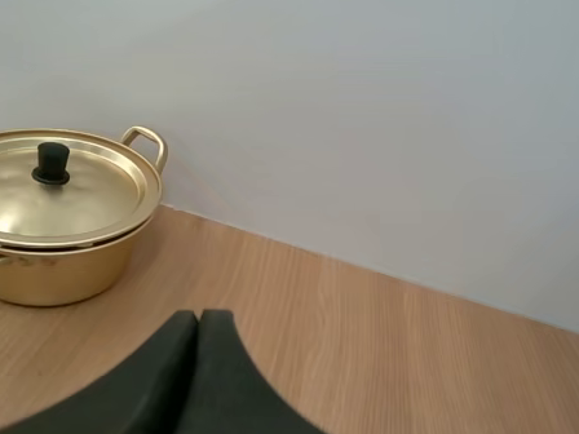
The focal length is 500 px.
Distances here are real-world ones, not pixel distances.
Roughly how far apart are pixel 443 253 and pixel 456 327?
7.0 cm

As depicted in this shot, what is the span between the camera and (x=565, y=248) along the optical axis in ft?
1.576

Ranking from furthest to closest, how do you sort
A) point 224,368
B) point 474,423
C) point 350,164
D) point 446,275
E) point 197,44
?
point 446,275 > point 350,164 > point 197,44 > point 474,423 > point 224,368

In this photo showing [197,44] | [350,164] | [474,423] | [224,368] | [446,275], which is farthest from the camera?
[446,275]

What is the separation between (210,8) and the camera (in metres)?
0.410

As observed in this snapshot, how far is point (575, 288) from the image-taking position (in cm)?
50.0

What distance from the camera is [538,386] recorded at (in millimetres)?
440

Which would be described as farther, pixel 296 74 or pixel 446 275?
pixel 446 275

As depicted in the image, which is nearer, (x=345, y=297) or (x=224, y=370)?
(x=224, y=370)

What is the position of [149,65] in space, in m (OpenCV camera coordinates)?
(-0.128, -0.139, 0.445)

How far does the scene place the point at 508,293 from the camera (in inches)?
20.17

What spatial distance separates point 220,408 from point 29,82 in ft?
1.629

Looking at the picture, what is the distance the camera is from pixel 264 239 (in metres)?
0.511

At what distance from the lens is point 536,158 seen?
440 millimetres

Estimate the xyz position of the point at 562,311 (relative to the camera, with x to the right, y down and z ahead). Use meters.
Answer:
(0.270, 0.094, 0.514)

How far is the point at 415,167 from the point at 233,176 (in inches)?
6.78

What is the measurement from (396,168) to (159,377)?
40.7 cm

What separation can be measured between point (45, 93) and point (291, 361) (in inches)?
13.63

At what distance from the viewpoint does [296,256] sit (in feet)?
1.649

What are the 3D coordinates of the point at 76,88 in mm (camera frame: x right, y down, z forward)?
(-206, -124, 467)

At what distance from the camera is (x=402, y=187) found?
47.2 centimetres

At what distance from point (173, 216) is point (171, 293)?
112 mm
